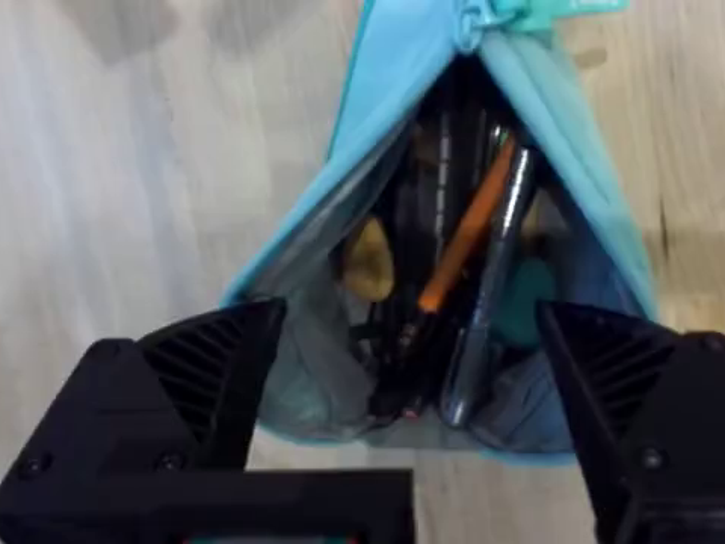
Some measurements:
Compute the depth of the surface at (385, 463) in camera coordinates.
Answer: 28.1 centimeters.
So how far away from us is the surface at (410, 89) in this picture?
Answer: 19.2 centimeters.
Which sits further from the lens, the surface at (663, 50) or the surface at (352, 451)?
Answer: The surface at (352, 451).
What's the depth of the surface at (562, 228) in this frame?
Answer: 23.9 centimeters.
In this image, which is closer: the surface at (639, 32) or the surface at (538, 115)?
Answer: The surface at (538, 115).
